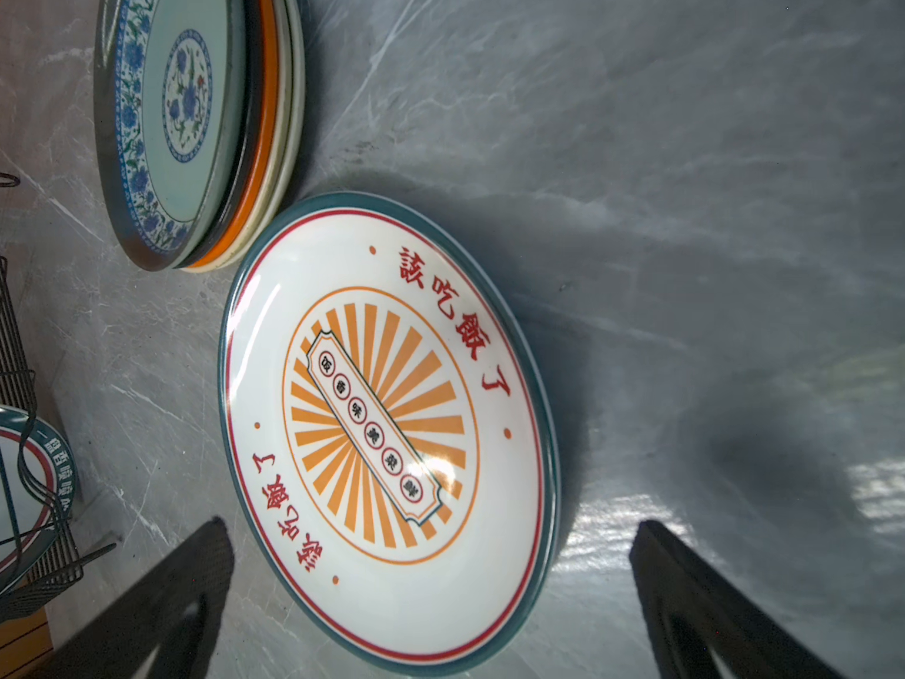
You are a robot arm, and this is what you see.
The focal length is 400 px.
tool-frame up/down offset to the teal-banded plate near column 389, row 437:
2.5 cm down
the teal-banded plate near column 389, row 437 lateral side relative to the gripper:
left
